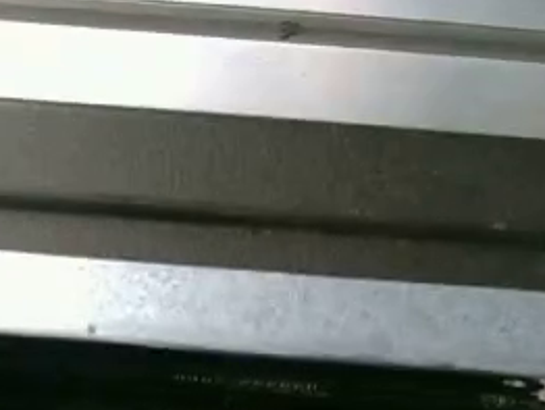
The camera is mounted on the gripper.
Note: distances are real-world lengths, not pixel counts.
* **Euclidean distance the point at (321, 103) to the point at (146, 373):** 92 millimetres
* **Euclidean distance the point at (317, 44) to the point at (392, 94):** 28 millimetres
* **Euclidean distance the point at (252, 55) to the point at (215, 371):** 95 millimetres
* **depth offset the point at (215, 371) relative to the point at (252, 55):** -39 millimetres
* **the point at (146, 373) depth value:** 211 millimetres
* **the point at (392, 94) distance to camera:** 244 millimetres
